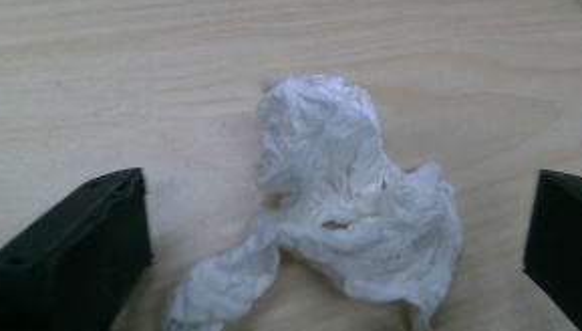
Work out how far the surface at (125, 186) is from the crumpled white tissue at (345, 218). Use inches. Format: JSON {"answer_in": 2.0}
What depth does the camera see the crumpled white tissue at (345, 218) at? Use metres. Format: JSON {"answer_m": 0.107}
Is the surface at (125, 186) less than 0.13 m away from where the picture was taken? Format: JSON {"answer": true}
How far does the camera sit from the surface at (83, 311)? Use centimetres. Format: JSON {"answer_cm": 6.7}
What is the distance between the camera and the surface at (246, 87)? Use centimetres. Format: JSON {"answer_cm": 12.9}
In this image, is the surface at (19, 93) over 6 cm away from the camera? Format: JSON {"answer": true}
